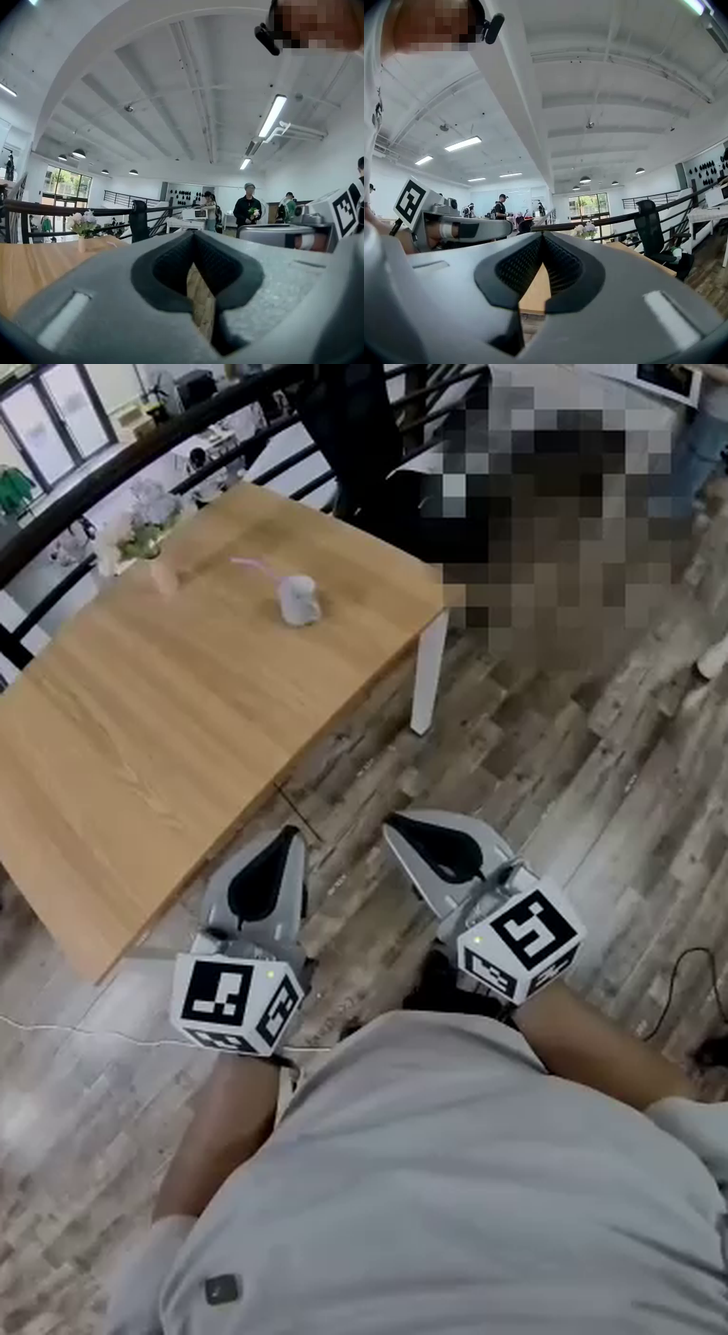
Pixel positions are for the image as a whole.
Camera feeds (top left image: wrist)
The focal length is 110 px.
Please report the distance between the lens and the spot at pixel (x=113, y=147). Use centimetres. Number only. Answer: 572.8
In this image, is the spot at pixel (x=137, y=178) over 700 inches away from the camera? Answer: no
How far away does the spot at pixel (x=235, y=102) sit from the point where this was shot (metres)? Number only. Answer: 2.008
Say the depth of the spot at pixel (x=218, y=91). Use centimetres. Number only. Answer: 184.8
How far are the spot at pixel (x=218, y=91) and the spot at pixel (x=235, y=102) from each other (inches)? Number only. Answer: 20.1
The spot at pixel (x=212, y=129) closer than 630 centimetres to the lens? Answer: yes
